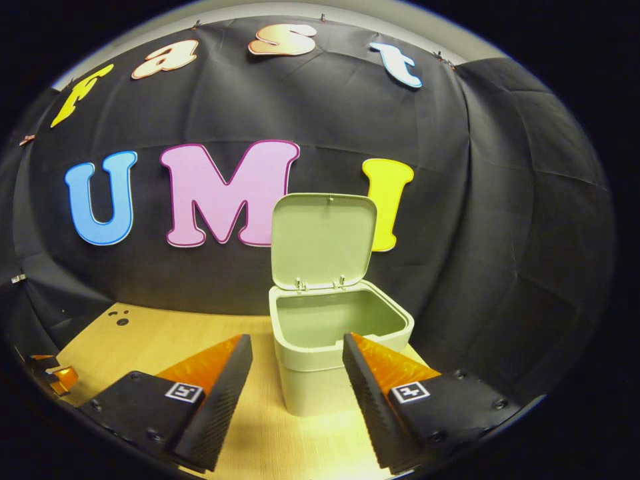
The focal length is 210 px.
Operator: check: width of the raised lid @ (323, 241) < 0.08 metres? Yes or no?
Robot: No.
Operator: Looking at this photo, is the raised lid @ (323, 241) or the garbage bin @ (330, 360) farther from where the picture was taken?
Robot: The raised lid.
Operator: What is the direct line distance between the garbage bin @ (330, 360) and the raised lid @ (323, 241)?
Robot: 22.5 centimetres.
